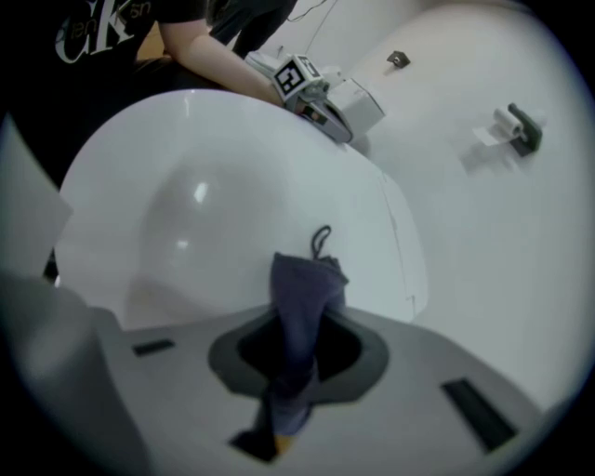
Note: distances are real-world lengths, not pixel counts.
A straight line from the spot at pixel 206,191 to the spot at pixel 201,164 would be 3.1 cm long.
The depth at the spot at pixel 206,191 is 10.4 cm.
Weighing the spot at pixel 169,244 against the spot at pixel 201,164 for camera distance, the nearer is the spot at pixel 169,244.
